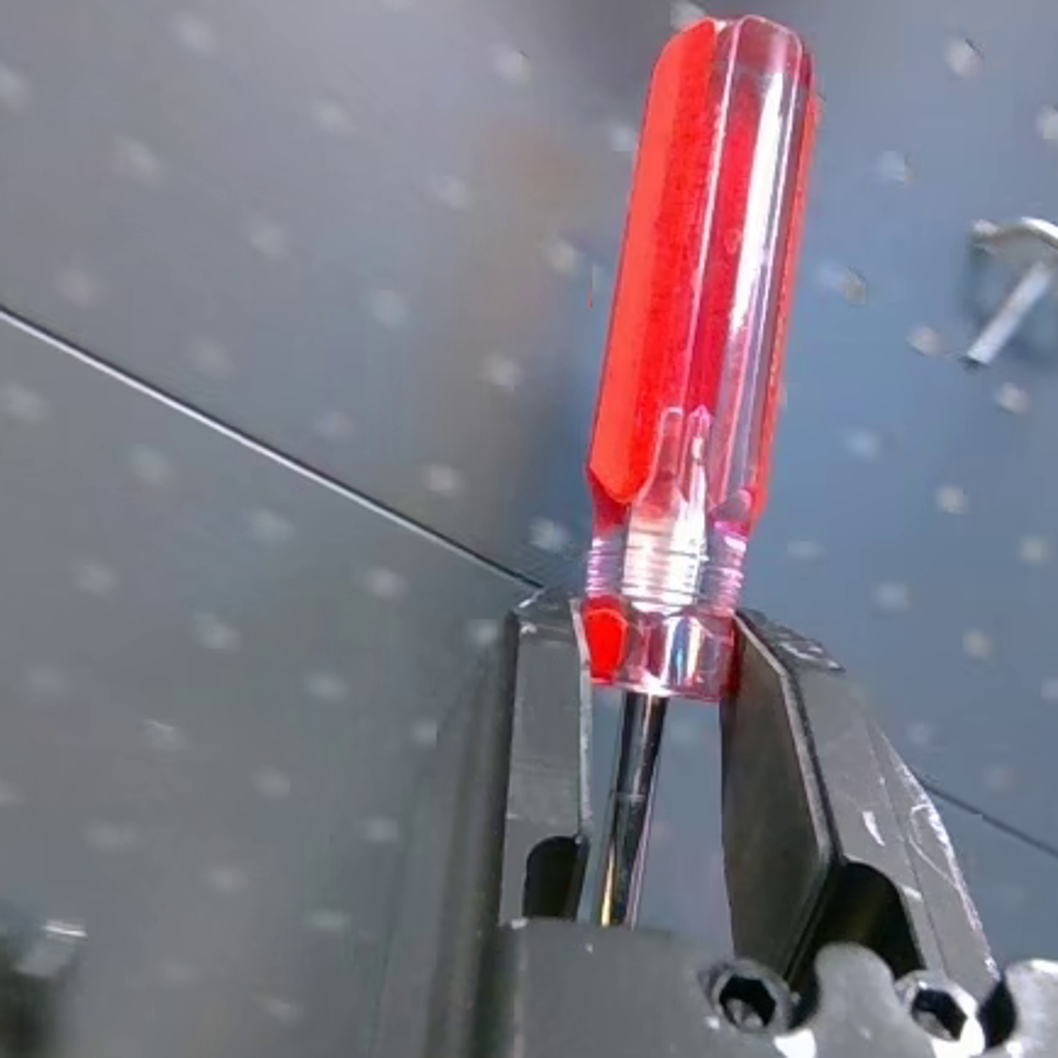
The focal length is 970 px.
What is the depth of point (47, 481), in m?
0.18
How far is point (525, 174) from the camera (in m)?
0.18
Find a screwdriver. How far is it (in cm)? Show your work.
Position in the image: (703, 286)
Edges: (587, 458), (764, 482)
Apparent span = sqrt((764 - 587)**2 + (482 - 458)**2) = 179 px
Physical span ~ 3.4 cm
Distance = focal length * physical span / apparent span = 970 * 3.4 / 179 = 18.4 cm
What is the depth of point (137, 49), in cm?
17.0
